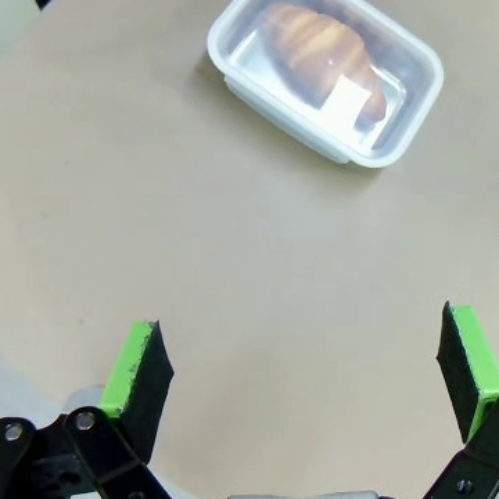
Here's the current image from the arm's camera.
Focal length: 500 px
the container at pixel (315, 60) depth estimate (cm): 44
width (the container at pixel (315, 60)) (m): 0.14
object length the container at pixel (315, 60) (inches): 8
